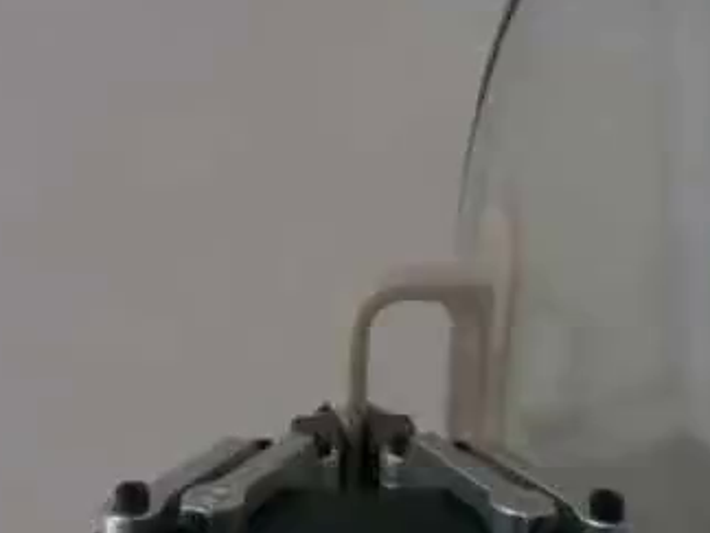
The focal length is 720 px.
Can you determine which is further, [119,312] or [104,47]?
[119,312]

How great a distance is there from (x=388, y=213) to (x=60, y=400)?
0.331 m

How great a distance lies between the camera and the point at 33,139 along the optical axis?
575 mm

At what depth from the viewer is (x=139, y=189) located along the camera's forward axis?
58.6 cm

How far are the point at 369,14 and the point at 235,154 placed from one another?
6.02 inches

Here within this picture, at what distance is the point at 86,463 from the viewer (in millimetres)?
642

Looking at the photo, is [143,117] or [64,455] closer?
[143,117]

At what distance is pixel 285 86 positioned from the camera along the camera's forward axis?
1.870 feet

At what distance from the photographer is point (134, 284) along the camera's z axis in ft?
1.984

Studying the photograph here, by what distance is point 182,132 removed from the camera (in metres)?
0.576

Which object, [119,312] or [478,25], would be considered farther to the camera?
[119,312]

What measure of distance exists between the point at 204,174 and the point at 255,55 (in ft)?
0.339

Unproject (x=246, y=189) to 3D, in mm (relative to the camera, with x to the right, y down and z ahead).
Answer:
(-90, -63, 588)

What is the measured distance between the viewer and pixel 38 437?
63.5 cm

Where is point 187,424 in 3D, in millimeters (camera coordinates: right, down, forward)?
(-149, 139, 635)

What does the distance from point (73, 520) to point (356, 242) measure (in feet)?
1.200

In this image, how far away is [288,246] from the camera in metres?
0.599

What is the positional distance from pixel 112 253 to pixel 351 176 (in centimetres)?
21.1

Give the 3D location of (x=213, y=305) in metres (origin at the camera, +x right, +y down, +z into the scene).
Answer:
(-0.121, 0.033, 0.610)

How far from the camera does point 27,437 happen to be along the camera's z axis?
0.635 m

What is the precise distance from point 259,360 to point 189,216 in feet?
0.452
